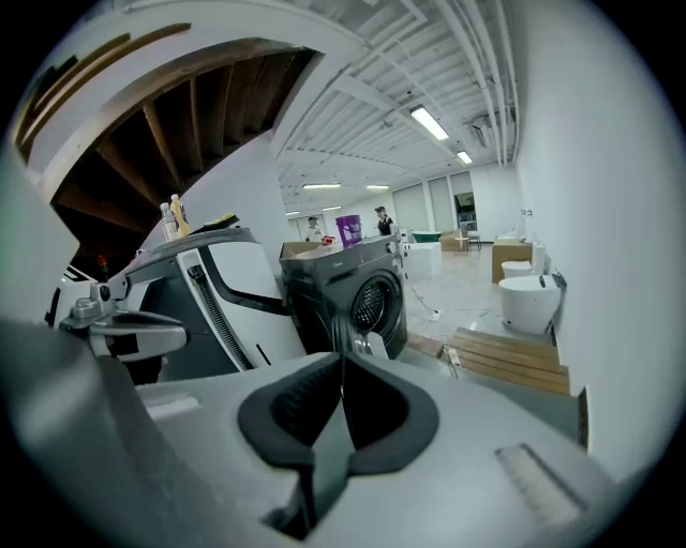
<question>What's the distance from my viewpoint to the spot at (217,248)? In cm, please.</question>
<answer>48.7 centimetres</answer>
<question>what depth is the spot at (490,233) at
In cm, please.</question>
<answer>375.6 centimetres</answer>
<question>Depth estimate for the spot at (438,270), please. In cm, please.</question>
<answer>320.3 centimetres</answer>
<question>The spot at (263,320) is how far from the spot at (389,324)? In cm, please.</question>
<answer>73.4 centimetres</answer>
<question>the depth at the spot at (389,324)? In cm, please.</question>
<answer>98.5 centimetres</answer>
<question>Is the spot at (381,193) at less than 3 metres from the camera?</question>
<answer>no</answer>
